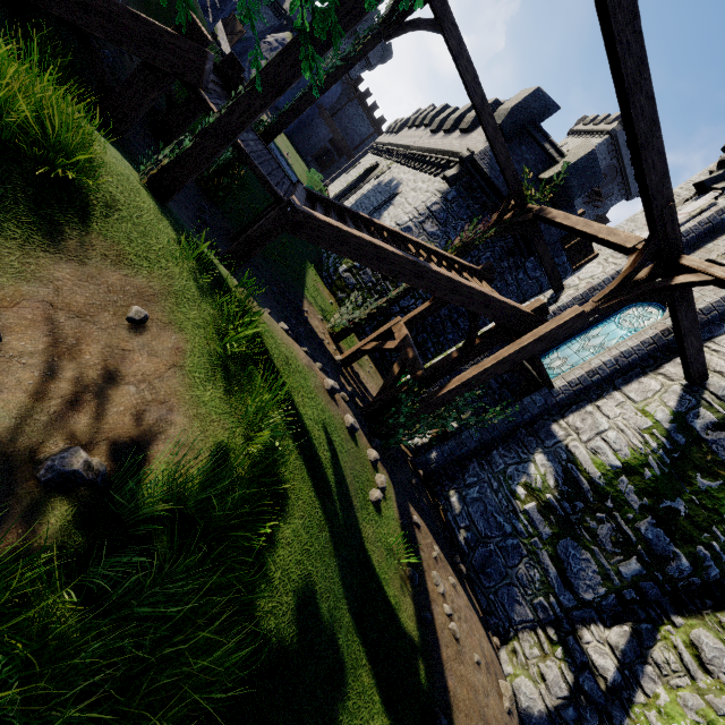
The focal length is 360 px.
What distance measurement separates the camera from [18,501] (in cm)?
228

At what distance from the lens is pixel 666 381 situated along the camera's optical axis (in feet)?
28.8

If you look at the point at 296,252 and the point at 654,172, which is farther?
the point at 296,252

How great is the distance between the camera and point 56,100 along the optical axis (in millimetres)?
3736

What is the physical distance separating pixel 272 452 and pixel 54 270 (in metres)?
2.72

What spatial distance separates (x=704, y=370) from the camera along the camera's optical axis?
319 inches

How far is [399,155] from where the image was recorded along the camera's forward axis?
27344mm

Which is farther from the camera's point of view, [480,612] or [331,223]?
[480,612]

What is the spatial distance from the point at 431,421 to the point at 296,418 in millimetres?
4363

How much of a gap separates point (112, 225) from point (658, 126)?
300 inches

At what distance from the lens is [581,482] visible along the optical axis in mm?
8570

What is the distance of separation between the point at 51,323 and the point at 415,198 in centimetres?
1718

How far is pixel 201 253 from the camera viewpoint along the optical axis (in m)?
5.13

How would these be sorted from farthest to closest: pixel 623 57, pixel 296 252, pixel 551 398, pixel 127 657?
pixel 296 252 → pixel 551 398 → pixel 623 57 → pixel 127 657

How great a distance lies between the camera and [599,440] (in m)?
8.77

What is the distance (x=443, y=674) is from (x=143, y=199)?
7783mm

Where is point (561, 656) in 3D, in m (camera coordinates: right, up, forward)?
(4.46, -6.60, 8.13)

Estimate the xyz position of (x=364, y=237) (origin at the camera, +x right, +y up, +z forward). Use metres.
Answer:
(0.03, 2.44, 7.06)

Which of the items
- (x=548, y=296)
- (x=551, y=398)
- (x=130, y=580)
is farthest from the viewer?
(x=548, y=296)

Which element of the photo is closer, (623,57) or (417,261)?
(623,57)

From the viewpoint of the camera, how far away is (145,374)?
3.58 metres

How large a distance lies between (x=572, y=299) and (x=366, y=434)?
8653mm

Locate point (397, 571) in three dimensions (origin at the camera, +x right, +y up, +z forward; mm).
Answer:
(553, -3345, 5801)
